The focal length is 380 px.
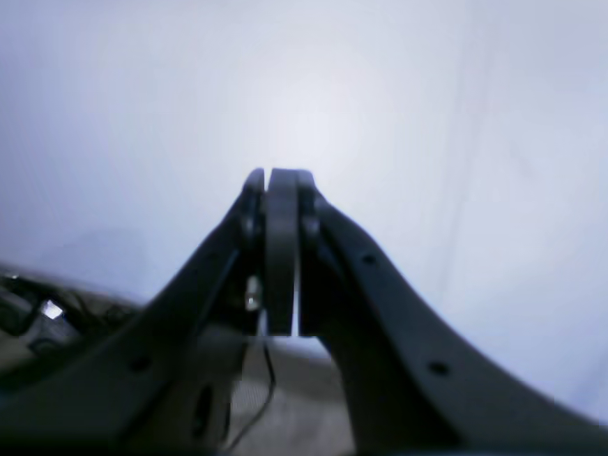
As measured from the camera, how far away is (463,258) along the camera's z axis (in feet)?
0.707

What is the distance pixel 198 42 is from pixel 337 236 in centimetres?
17.4

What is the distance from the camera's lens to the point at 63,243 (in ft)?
0.658

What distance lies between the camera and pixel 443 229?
21.5cm

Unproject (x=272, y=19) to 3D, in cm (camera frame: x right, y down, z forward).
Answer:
(-1.7, -11.5, 21.1)

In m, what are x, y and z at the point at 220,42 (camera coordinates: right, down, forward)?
(-0.046, -0.102, 0.209)

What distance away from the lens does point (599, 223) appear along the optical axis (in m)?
0.229

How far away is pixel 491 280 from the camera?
0.217 metres

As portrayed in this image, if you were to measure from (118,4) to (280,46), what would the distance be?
93mm

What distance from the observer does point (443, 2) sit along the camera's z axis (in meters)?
0.221

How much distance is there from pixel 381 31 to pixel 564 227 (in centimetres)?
15.3

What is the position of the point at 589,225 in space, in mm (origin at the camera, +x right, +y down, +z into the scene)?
(166, -1, 228)

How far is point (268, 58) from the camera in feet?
0.691

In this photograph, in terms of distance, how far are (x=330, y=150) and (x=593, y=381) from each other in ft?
0.648

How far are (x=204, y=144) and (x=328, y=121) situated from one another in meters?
0.070

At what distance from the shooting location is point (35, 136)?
7.91 inches

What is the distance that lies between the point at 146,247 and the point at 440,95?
18.3 cm

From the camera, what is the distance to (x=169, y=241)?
0.206m
